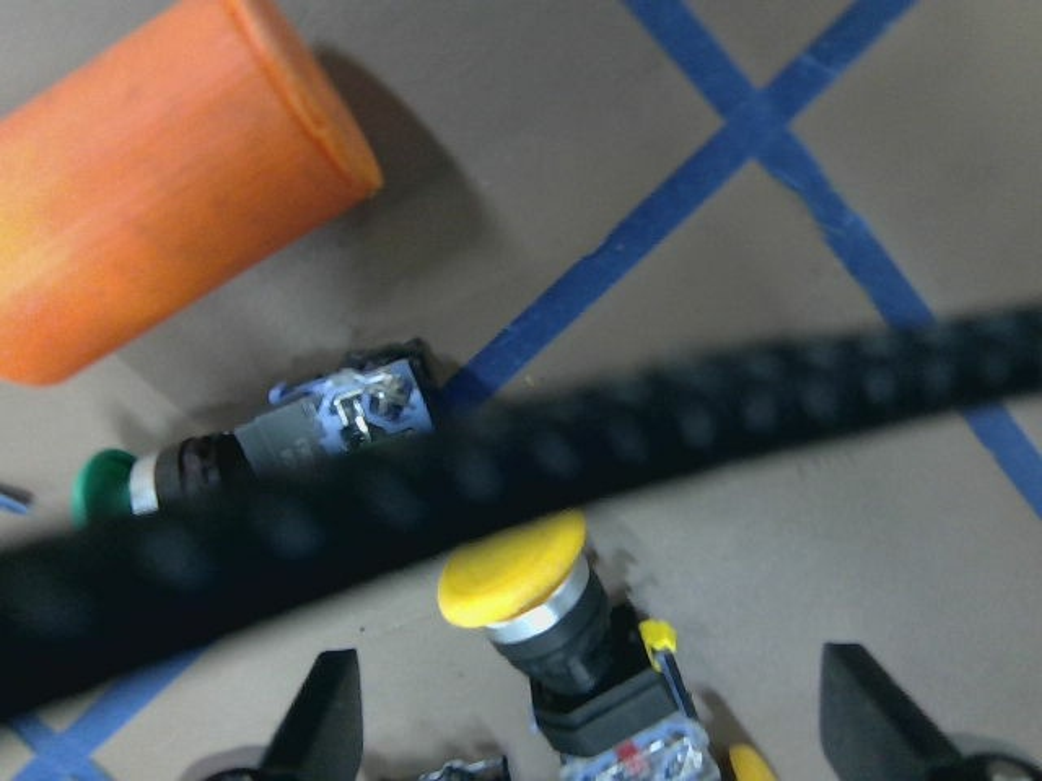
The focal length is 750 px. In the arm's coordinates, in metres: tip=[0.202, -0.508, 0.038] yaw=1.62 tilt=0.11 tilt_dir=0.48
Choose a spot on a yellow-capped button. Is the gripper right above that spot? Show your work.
Yellow-capped button: at (500, 576)
Spot straight below the gripper: (579, 643)
Offset right in the picture ≈ -0.017 m
Offset up in the picture ≈ 0.016 m
Picture right, in the arm's axes = (cos(yaw), sin(yaw)) = (cos(1.62), sin(1.62)) = (-0.049, 0.999)
Picture up, in the arm's axes = (-sin(yaw), cos(yaw)) = (-0.999, -0.049)
Move = offset right · picture right + offset up · picture up = -0.017 · (-0.049, 0.999) + 0.016 · (-0.999, -0.049) = (-0.015, -0.018) m
Target = tip + move = (0.202, -0.508) + (-0.015, -0.018) = (0.187, -0.526) m
Length of the move = √((-0.015)² + (-0.018)²) = 0.023 m
Lined up (within 0.02 m)? 0.023 ≥ 0.02, so no
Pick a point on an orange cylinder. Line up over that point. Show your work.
Orange cylinder: at (204, 142)
Spot straight below the gripper: (579, 643)
Offset right in the picture ≈ -0.064 m
Offset up in the picture ≈ 0.105 m
Picture right, in the arm's axes = (cos(yaw), sin(yaw)) = (cos(1.62), sin(1.62)) = (-0.049, 0.999)
Picture up, in the arm's axes = (-sin(yaw), cos(yaw)) = (-0.999, -0.049)
Move = offset right · picture right + offset up · picture up = -0.064 · (-0.049, 0.999) + 0.105 · (-0.999, -0.049) = (-0.102, -0.069) m
Target = tip + move = (0.202, -0.508) + (-0.102, -0.069) = (0.100, -0.577) m
Length of the move = √((-0.102)² + (-0.069)²) = 0.123 m
Lined up before moving (within 0.02 m)? 0.123 ≥ 0.02, so no
